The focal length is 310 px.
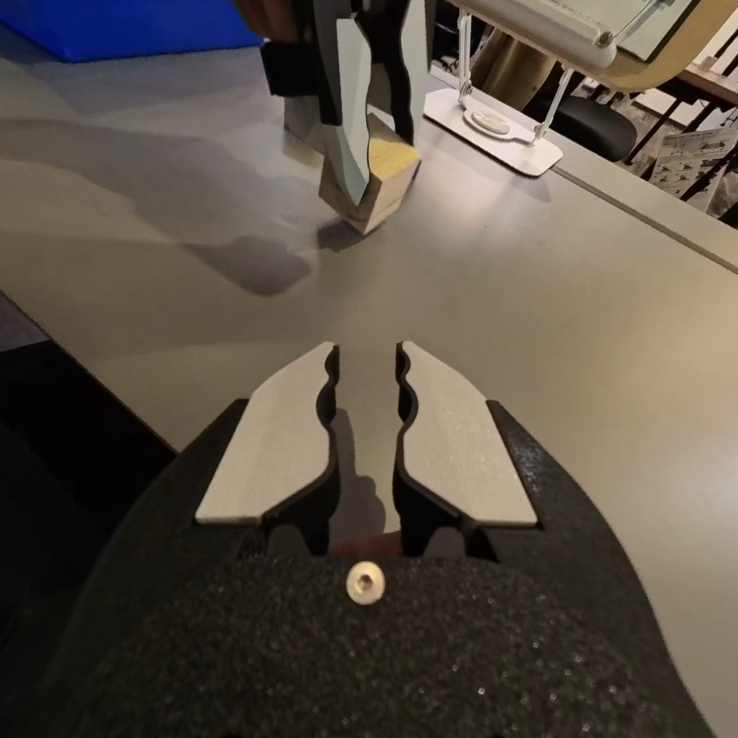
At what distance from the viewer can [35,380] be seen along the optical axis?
0.258m

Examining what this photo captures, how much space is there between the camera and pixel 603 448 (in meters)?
0.205

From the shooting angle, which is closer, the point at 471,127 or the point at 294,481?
the point at 294,481

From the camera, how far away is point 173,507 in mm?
64

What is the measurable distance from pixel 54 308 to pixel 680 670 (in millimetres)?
362

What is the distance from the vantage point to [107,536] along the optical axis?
218 millimetres

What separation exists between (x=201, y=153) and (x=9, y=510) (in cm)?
30.6

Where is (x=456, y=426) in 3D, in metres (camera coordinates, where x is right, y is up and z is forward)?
(0.024, -0.016, 0.084)

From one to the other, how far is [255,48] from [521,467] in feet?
2.042

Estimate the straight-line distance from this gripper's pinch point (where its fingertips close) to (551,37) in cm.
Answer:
41.6

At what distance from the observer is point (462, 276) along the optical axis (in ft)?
0.884

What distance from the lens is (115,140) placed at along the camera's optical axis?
0.254m

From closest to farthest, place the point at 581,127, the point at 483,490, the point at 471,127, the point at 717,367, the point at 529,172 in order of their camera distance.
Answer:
the point at 483,490, the point at 717,367, the point at 529,172, the point at 471,127, the point at 581,127

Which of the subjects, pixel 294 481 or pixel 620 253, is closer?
pixel 294 481

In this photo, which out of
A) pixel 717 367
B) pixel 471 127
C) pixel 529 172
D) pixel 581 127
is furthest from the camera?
pixel 581 127

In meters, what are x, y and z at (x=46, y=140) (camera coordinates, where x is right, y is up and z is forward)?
(-0.245, 0.174, 0.235)

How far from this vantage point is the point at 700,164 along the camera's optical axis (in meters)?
1.615

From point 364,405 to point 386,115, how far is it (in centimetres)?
41.3

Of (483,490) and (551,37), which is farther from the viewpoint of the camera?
(551,37)

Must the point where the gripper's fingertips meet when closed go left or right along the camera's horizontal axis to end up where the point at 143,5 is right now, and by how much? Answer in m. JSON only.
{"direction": "left", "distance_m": 0.226}

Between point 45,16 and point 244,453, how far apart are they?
17.72 inches

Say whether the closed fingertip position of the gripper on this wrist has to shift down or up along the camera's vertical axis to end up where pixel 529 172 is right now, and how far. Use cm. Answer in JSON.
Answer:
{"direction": "up", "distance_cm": 25.6}

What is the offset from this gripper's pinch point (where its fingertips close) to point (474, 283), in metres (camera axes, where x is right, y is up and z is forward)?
(0.092, 0.065, 0.125)

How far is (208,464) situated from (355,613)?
47 millimetres

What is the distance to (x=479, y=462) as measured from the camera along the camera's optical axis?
0.074m

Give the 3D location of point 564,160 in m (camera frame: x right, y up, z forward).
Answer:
(0.309, 0.331, 0.490)

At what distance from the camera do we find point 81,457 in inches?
9.36
